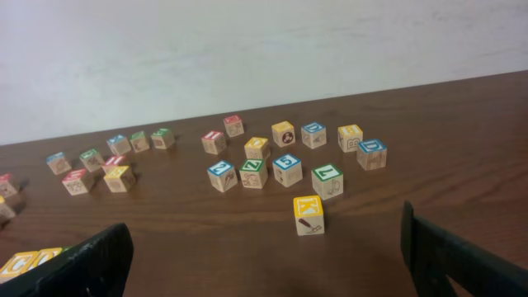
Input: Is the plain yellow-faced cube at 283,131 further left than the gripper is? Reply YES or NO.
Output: NO.
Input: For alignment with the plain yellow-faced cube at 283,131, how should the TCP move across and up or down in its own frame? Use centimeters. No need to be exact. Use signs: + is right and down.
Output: (3, 9)
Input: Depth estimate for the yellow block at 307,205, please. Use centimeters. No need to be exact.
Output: 30
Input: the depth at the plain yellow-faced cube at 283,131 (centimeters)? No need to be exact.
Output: 45
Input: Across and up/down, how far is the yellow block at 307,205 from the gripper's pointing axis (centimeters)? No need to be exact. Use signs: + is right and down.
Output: (5, 11)
